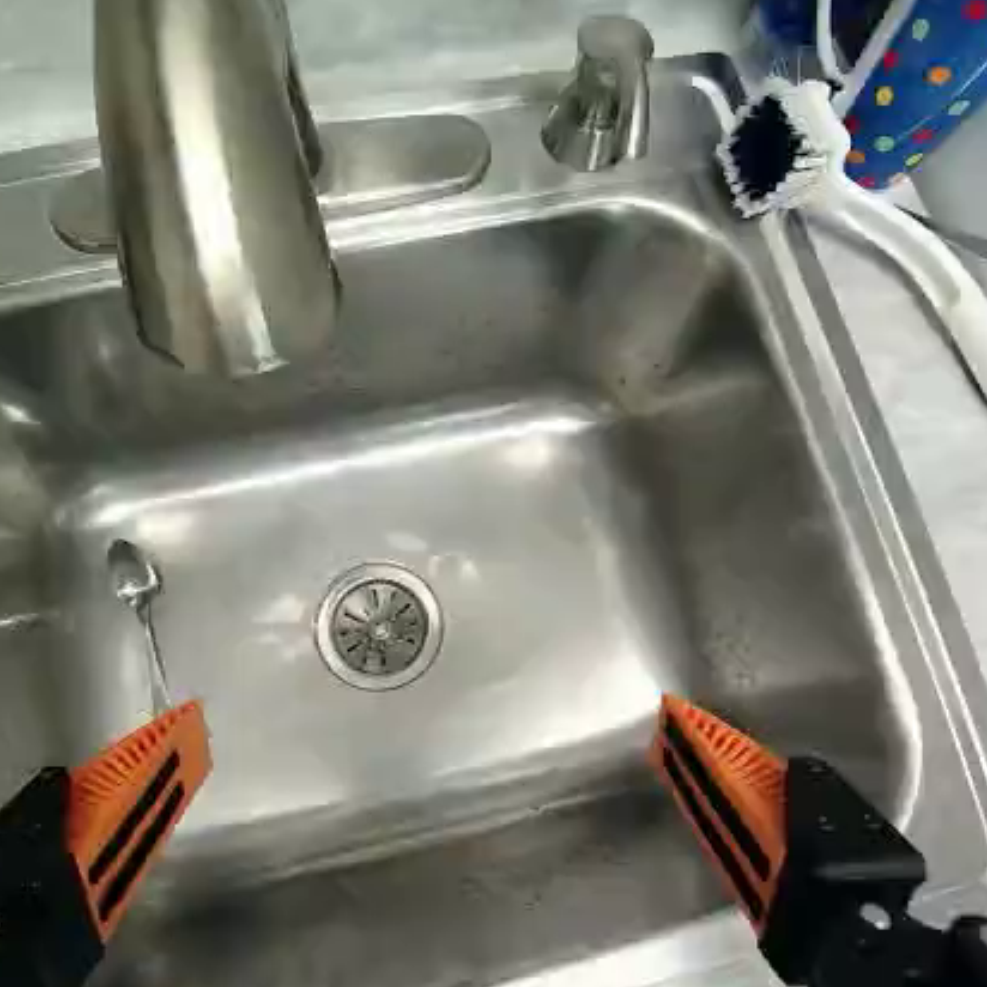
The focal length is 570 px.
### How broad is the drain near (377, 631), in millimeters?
113 mm

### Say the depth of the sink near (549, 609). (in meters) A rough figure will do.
0.52 m

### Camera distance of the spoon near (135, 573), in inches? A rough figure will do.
19 in

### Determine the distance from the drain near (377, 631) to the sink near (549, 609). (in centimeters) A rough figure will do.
16 cm

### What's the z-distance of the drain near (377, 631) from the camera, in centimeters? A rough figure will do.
51 cm

